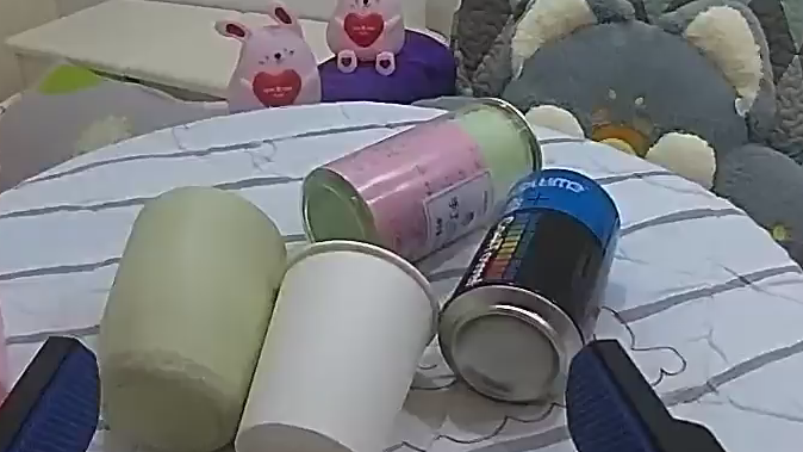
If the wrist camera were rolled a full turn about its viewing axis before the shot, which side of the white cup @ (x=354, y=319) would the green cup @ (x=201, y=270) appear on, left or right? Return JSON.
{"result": "left"}

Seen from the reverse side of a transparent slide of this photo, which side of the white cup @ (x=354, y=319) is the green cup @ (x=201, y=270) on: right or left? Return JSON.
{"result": "right"}

